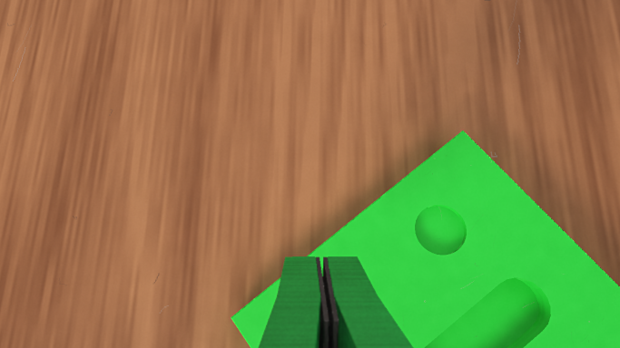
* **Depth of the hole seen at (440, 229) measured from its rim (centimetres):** 0.4
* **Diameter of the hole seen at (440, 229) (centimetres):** 2.1
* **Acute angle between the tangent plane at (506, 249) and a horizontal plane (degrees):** 0
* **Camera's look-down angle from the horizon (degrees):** 77
